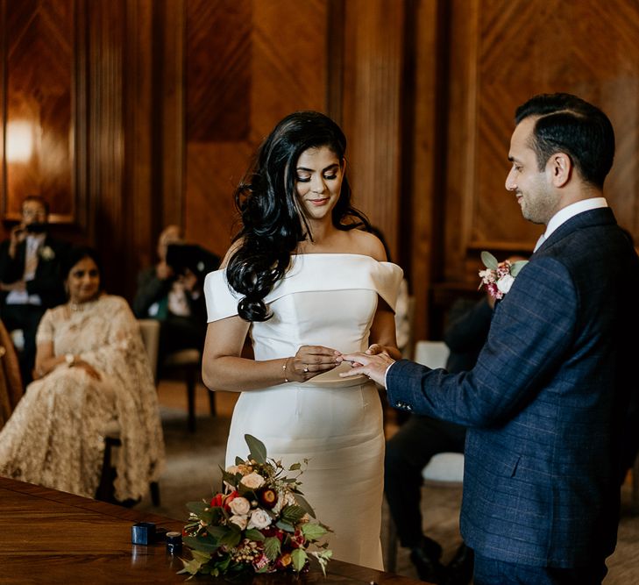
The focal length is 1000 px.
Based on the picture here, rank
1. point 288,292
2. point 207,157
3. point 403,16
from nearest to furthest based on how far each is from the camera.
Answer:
point 288,292, point 403,16, point 207,157

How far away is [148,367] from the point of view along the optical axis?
5.23 m

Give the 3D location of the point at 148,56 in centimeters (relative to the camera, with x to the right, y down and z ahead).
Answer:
(-149, -206, 872)

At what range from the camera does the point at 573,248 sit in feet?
6.79

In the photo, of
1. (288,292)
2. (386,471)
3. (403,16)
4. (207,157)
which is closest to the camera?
(288,292)

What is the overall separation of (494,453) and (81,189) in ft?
24.0

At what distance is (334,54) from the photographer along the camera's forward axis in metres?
7.73

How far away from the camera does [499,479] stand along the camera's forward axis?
217 centimetres

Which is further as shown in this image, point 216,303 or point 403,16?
point 403,16

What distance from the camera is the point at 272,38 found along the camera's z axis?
8180 millimetres

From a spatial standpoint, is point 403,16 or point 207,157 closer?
point 403,16

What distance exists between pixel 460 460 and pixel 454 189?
3325mm

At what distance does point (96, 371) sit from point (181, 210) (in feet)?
12.9

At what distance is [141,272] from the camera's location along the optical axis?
7.82 m

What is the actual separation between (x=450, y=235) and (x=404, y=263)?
0.39 meters

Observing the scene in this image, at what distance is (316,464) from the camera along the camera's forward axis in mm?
2914

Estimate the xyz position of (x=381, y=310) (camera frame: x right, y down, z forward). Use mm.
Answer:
(193, 57, 3096)

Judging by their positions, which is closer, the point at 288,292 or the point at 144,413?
the point at 288,292

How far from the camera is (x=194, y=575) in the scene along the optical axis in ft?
6.68

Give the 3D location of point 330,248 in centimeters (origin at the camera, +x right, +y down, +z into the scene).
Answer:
(3, -13, 298)

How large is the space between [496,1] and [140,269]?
380 centimetres

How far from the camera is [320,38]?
7.87m

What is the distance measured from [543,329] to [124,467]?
10.8 ft
